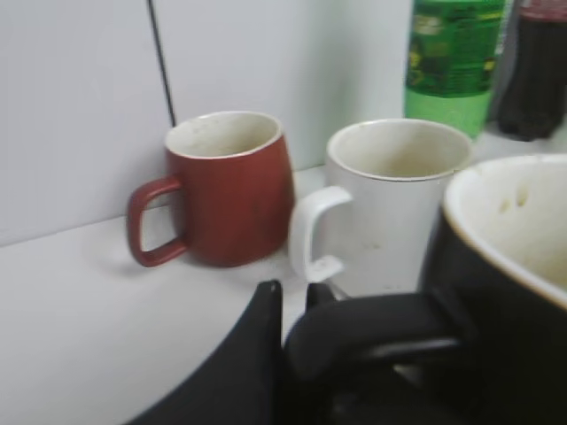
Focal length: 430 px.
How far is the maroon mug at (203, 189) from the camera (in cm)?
27.7
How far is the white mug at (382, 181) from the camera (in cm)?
27.3
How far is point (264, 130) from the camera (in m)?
0.314
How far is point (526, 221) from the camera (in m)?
0.112
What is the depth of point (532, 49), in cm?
40.7
